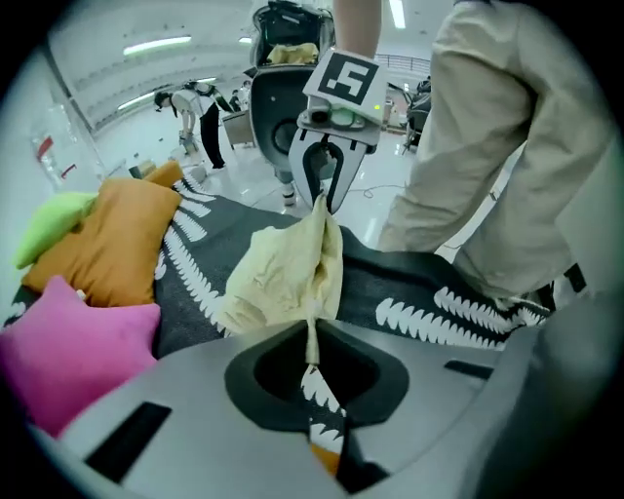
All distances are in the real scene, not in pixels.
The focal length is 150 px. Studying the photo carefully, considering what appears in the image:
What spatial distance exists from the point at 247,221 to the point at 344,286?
0.304m

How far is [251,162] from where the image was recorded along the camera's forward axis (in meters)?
2.084

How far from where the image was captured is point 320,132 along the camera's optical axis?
0.158m

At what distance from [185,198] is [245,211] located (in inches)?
15.52

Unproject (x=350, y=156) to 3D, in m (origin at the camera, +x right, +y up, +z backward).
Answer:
(0.051, 0.114, -0.164)

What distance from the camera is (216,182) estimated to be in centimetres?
177.4

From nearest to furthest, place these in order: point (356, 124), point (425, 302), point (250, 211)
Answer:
1. point (356, 124)
2. point (425, 302)
3. point (250, 211)

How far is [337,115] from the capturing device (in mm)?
141

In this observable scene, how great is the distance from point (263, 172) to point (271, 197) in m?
0.663

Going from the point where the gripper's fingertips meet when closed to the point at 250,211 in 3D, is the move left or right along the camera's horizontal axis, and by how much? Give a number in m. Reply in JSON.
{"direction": "left", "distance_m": 0.189}

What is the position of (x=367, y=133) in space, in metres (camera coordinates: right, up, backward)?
(0.069, 0.140, -0.147)

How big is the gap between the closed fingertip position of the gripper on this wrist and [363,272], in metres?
0.168

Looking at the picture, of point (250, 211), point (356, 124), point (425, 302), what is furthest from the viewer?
point (250, 211)

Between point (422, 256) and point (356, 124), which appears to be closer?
point (356, 124)

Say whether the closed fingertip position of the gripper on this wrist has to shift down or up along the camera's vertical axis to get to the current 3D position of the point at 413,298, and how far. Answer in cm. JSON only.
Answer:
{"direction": "down", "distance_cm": 3.3}

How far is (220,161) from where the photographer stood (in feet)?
6.608

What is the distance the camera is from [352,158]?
0.164 metres

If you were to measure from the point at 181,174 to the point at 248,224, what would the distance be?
0.628 meters

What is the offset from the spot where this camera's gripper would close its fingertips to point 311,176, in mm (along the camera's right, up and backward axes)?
(-6, 149, -77)

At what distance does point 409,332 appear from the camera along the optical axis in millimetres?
179

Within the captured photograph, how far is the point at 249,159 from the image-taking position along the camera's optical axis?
7.224 feet

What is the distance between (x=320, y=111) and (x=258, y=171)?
6.540ft

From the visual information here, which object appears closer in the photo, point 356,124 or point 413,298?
point 356,124

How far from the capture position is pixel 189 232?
36.1cm

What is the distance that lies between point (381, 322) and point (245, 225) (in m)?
0.372

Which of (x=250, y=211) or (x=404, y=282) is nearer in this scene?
(x=404, y=282)

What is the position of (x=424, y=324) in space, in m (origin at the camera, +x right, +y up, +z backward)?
(0.181, -0.120, -0.184)
